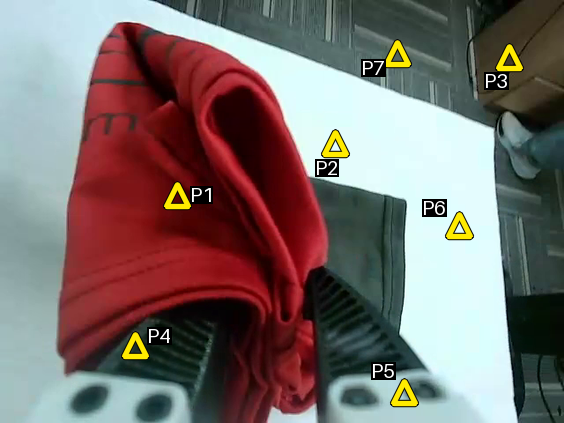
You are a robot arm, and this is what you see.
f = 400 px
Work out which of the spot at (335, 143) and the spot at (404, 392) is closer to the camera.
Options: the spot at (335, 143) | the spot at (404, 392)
the spot at (404, 392)
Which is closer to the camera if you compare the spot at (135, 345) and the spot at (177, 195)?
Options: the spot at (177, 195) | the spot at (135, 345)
the spot at (135, 345)
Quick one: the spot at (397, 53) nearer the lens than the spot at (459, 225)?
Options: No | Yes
No
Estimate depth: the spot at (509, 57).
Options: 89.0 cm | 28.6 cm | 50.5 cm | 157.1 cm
157.1 cm
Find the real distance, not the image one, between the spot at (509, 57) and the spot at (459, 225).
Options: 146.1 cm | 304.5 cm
146.1 cm
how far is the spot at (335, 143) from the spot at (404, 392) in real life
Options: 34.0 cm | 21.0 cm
34.0 cm
